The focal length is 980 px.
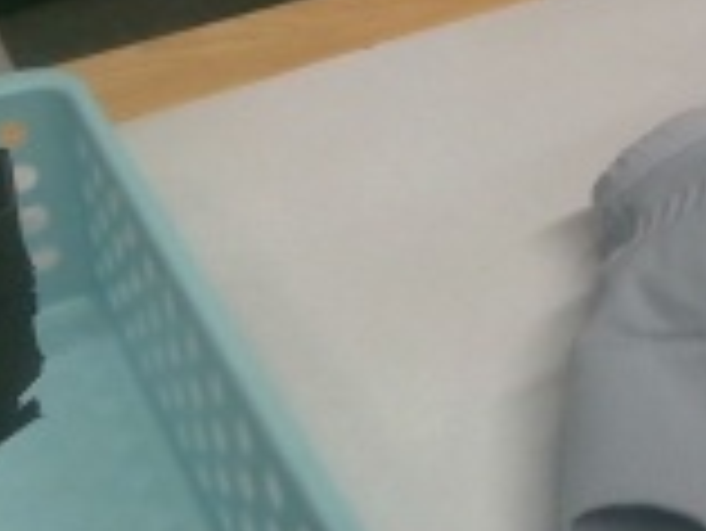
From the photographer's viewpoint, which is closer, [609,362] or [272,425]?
[272,425]

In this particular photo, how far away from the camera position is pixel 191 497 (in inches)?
10.76

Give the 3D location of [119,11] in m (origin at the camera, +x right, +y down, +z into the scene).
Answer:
(-0.428, -0.467, 1.777)

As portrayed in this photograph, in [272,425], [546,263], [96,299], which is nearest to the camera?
[272,425]

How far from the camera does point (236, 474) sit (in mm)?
224

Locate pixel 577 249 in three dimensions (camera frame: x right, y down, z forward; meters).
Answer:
(0.082, -0.006, 0.351)

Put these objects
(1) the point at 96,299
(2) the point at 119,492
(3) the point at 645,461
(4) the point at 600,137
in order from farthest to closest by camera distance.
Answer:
(4) the point at 600,137, (1) the point at 96,299, (2) the point at 119,492, (3) the point at 645,461

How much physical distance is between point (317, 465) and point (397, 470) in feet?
0.33

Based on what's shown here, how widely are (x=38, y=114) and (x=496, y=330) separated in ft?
0.52

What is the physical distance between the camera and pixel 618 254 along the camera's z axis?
302mm

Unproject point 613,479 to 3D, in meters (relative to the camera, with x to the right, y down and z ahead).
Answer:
(0.067, 0.054, 0.254)

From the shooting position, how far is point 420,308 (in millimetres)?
331

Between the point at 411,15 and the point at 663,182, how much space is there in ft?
0.83

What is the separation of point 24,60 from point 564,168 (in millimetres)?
1454

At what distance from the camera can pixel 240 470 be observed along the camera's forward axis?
22.1 cm

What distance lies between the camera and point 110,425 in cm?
29.3

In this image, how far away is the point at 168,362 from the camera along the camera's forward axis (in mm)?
257

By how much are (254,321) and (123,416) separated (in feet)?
0.17

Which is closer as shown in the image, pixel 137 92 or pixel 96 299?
pixel 96 299

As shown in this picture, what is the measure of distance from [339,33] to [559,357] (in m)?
0.26

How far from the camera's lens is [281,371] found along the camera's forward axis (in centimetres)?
31.0

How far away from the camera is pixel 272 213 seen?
36.7cm

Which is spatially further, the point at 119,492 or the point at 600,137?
the point at 600,137
